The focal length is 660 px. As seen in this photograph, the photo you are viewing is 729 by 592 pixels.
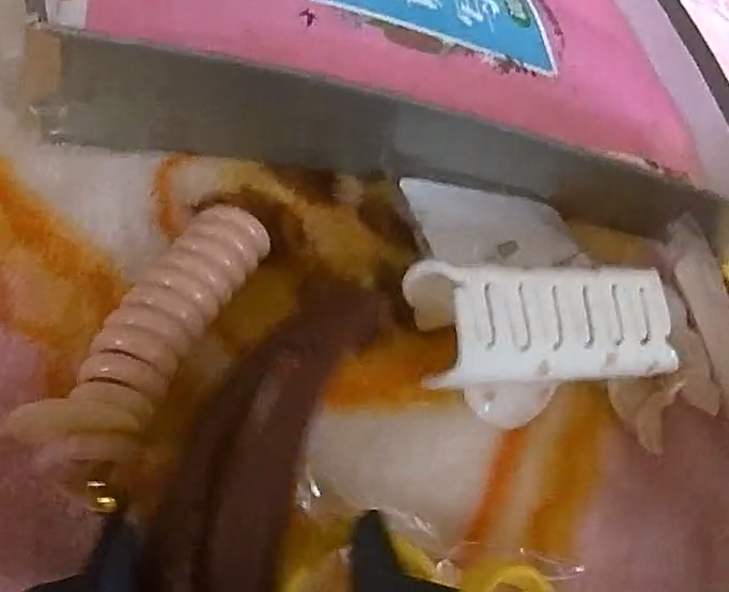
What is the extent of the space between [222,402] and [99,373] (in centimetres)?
2.5

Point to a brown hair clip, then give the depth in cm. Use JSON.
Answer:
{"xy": [232, 504], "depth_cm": 10.4}

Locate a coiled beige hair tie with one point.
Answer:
[159,326]

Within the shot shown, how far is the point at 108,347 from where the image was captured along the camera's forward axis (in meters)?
0.121

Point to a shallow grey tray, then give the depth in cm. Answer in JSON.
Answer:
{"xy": [346, 118], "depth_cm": 16.2}

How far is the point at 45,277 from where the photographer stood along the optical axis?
13.2cm

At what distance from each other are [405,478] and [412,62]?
0.146 metres

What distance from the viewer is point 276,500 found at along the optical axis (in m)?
0.110

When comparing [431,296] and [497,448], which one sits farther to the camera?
[497,448]

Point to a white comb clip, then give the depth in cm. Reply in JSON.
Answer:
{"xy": [552, 330], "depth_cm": 14.6}

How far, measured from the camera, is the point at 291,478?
11.4 cm

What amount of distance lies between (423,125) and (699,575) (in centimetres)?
16.5

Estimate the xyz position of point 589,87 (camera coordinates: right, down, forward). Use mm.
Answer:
(104, -95, 277)

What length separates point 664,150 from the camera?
287 mm

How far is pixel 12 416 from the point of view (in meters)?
0.112

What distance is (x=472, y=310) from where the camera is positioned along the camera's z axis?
0.456ft

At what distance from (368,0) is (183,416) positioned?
0.564 feet

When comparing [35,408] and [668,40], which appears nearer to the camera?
[35,408]

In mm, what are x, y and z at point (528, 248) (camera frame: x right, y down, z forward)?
(48, -14, 189)

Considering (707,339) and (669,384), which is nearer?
(669,384)

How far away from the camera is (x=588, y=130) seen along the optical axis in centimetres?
25.9
